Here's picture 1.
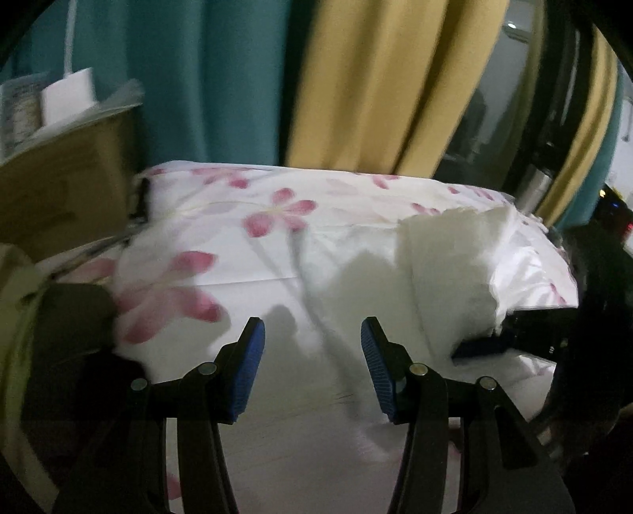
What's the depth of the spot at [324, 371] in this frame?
15.4 centimeters.

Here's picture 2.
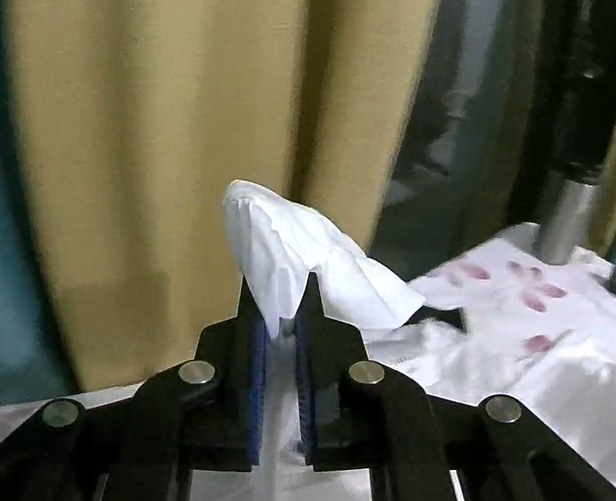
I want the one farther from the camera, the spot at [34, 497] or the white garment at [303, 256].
The white garment at [303, 256].

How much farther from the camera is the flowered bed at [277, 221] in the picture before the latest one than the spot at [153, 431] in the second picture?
20.4 centimeters.

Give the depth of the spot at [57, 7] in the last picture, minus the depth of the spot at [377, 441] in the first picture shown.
4.7 centimeters.

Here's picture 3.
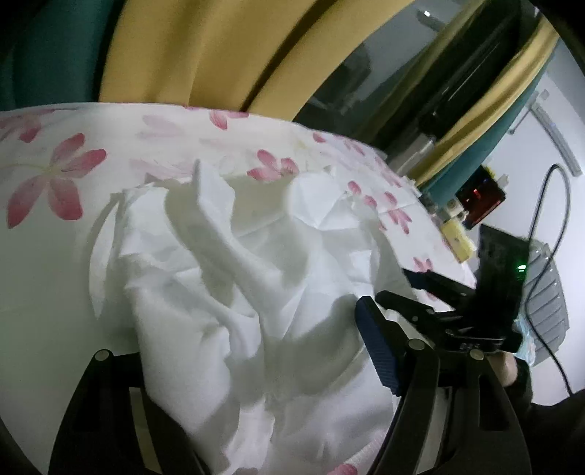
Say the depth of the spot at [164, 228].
13.0 centimeters.

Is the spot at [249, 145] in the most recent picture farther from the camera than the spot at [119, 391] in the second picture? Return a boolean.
False

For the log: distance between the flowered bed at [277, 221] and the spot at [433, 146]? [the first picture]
35.2 centimeters.

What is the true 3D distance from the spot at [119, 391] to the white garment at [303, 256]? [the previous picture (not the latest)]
34.6 centimeters.

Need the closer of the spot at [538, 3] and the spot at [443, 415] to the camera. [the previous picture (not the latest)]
The spot at [443, 415].

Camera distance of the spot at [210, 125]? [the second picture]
29.1 centimeters.

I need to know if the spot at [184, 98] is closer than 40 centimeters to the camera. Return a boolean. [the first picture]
True

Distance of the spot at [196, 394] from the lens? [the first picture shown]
6.1 centimeters.

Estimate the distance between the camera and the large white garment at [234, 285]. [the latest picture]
12.2 centimeters.

